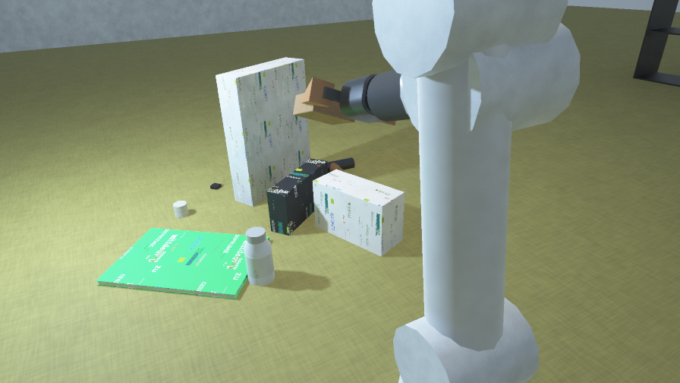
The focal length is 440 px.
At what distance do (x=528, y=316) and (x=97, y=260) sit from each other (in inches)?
28.08

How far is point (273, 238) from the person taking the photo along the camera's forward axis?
0.816 metres

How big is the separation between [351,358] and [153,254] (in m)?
0.411

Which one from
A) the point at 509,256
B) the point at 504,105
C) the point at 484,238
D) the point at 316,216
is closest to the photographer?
the point at 504,105

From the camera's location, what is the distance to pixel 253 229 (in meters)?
0.680

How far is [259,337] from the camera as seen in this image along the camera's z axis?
598 mm

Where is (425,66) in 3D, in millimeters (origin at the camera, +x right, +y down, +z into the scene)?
(61, -89, 313)

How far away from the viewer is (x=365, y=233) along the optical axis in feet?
2.495

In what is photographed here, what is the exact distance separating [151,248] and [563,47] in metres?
0.710

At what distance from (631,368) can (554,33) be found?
1.438 ft

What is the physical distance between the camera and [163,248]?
78.0 cm

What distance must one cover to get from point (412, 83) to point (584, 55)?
2348 millimetres

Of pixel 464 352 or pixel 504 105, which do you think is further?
pixel 464 352

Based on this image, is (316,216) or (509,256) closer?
(509,256)

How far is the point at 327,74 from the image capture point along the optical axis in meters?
2.073

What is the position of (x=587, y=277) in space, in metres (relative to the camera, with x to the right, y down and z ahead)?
(0.391, 0.136, 0.690)

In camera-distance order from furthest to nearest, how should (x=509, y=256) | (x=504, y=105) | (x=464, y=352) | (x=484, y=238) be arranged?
1. (x=509, y=256)
2. (x=464, y=352)
3. (x=484, y=238)
4. (x=504, y=105)

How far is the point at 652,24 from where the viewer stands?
173.9cm

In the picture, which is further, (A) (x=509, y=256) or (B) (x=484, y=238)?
(A) (x=509, y=256)

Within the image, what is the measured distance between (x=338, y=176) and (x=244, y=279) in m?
0.252

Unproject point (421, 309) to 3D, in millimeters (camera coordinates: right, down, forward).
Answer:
(119, 172, 637)

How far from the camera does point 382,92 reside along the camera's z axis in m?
0.453

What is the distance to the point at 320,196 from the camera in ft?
2.642
